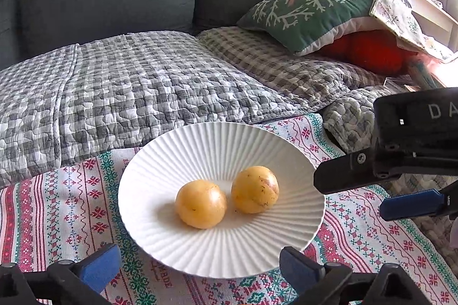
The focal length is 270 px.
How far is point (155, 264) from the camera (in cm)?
23.1
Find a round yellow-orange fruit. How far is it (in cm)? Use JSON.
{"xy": [201, 204], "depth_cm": 24.2}
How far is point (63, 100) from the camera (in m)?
0.358
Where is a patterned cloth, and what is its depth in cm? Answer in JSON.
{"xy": [61, 214], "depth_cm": 27.2}
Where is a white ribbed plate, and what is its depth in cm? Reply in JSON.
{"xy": [244, 245], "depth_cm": 23.5}
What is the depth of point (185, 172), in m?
0.308
